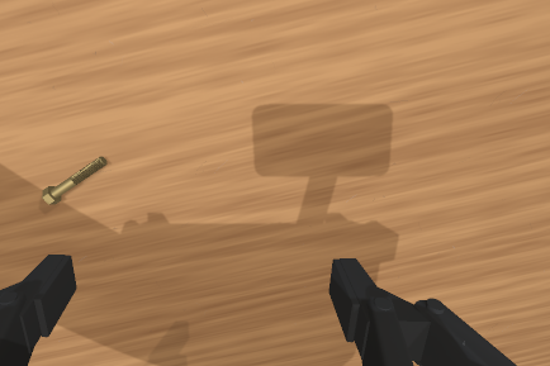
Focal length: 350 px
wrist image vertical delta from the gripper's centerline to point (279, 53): up 7 centimeters
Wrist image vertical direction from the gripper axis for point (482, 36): up
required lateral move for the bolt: left
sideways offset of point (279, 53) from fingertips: right 4 centimeters
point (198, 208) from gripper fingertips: 8 centimeters
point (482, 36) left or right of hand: right
